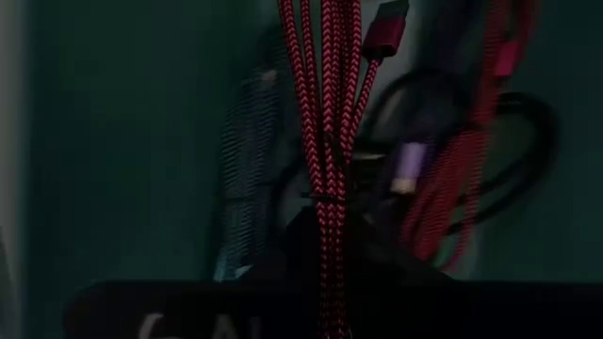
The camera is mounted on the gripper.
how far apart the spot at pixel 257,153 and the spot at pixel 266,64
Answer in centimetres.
5.0 cm.
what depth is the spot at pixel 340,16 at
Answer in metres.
0.112 m.
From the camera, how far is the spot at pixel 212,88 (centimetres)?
17.0 cm.
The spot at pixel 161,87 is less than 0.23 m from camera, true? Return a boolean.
True
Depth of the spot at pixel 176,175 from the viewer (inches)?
7.1 in.
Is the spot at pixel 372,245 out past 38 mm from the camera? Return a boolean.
True
